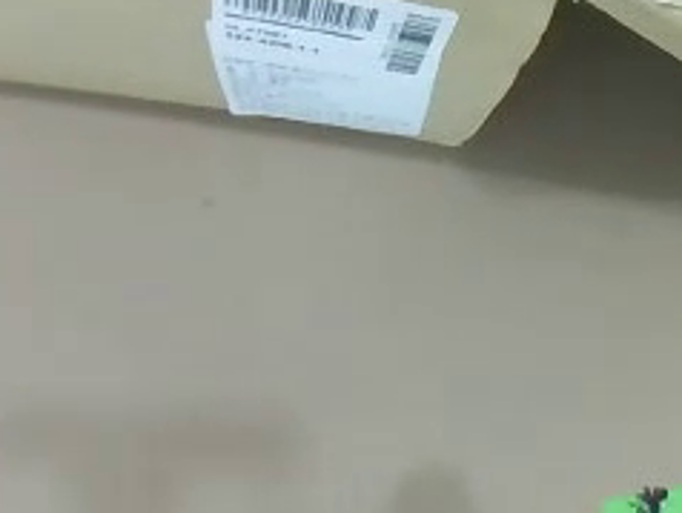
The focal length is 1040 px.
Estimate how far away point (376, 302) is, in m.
0.286
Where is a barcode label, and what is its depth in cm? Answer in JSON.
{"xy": [330, 44], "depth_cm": 21.7}
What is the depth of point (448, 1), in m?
0.193
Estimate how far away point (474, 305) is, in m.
0.292
